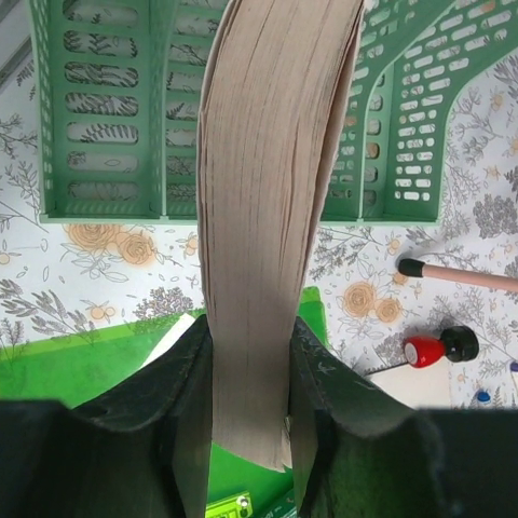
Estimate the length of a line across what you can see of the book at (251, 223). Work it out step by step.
Actual size ≈ 2.7 cm
Opposite edges: (199, 215), (314, 234)
Size in the image = √((314 − 199)² + (234 − 215)²) = 117 px
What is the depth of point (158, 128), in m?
0.371
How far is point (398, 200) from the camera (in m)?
0.463
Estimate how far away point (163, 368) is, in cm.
9.5
